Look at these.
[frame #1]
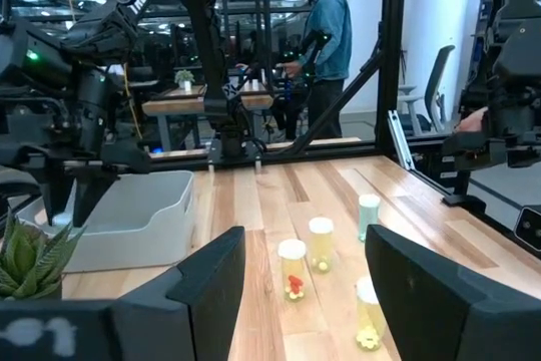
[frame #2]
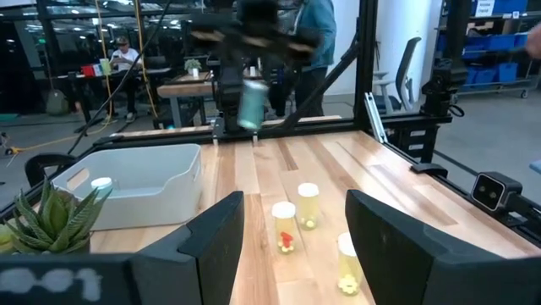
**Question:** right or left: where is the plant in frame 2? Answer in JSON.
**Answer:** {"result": "left"}

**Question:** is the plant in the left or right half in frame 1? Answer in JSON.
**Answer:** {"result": "left"}

